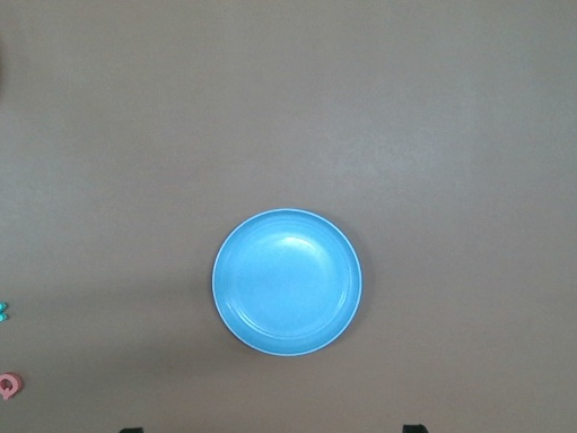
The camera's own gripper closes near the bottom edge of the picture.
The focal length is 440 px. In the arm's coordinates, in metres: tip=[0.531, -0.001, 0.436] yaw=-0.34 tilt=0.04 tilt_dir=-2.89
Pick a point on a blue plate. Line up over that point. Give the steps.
Blue plate: at (287, 270)
Going straight down, the gripper lands at: (303, 273)
Gap right in the image ≈ -0.022 m
Gap up in the image ≈ 0.003 m
Image right, in the arm's axes = (cos(yaw), sin(yaw)) = (cos(-0.34), sin(-0.34)) = (0.943, -0.333)
Image up, in the arm's axes = (-sin(yaw), cos(yaw)) = (0.333, 0.943)
Move = gap right · image right + gap up · image up = -0.022 · (0.943, -0.333) + 0.003 · (0.333, 0.943) = (-0.020, 0.010) m
New position = tip + move = (0.531, -0.001) + (-0.020, 0.010) = (0.511, 0.009) m
Length of the move = √((-0.020)² + 0.010²) = 0.022 m
Lined up before moving (within 0.02 m)? 0.022 ≥ 0.02, so no
